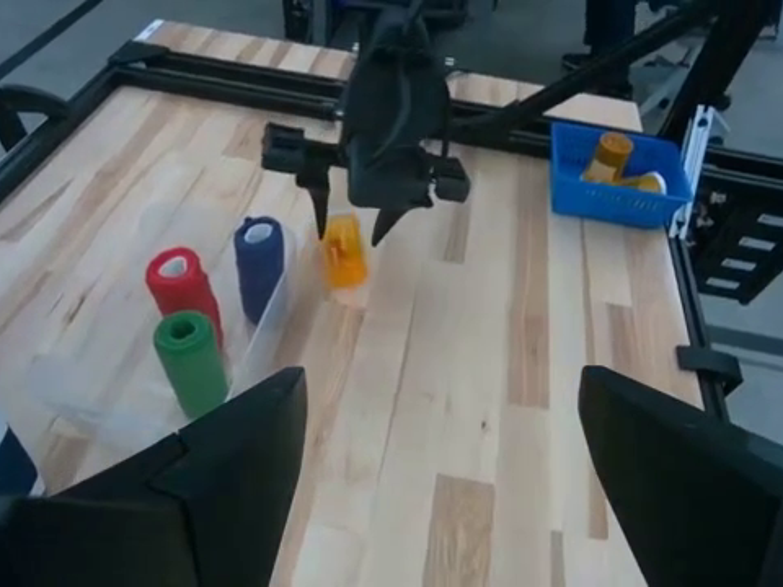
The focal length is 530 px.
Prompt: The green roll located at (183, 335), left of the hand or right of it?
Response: Left.

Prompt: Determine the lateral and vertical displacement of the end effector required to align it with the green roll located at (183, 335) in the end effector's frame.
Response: Left: 16.1 cm / down: 9.0 cm.

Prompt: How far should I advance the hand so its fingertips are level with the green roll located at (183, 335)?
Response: Around 23.2 cm.

